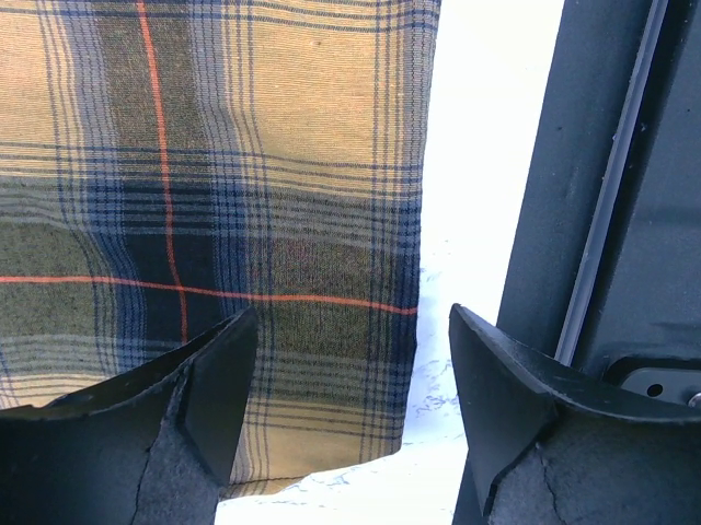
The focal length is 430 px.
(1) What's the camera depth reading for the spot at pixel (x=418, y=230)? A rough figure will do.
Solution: 14 cm
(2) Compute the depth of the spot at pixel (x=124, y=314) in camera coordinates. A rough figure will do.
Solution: 16 cm
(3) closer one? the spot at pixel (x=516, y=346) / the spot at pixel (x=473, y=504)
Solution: the spot at pixel (x=516, y=346)
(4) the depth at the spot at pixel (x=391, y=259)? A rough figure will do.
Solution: 14 cm
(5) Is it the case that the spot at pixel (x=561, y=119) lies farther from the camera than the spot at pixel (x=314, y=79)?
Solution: yep
